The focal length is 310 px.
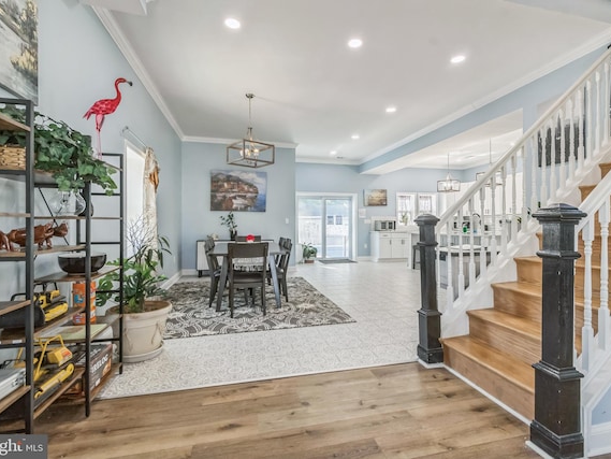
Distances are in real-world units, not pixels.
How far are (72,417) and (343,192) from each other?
770 centimetres

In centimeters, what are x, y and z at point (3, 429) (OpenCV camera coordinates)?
(-119, 79, 129)

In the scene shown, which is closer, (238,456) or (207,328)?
(238,456)

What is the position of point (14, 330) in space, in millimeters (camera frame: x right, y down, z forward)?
(-1218, 424, 1367)

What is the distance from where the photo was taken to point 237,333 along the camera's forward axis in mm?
3052

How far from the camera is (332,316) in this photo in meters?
3.58

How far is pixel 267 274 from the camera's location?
13.5ft

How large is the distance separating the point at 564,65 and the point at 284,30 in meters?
2.99

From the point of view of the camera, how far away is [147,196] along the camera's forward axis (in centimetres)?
389

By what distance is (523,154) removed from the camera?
250cm

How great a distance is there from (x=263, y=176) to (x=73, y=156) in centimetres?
525

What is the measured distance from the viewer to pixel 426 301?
7.73ft

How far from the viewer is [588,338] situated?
146 cm

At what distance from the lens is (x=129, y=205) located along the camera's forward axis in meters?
3.59

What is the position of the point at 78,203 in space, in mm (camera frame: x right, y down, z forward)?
(-1174, -134, 1680)

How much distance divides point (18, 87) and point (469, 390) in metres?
3.05

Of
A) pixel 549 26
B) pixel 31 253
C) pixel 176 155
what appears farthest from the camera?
pixel 176 155

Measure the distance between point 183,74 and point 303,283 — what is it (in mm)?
3640

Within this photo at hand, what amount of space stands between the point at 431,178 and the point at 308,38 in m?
7.58

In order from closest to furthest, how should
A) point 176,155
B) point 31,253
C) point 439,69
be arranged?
point 31,253 → point 439,69 → point 176,155

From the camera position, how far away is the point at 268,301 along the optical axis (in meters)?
4.26

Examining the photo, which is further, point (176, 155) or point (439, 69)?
point (176, 155)

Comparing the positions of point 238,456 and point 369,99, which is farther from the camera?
point 369,99
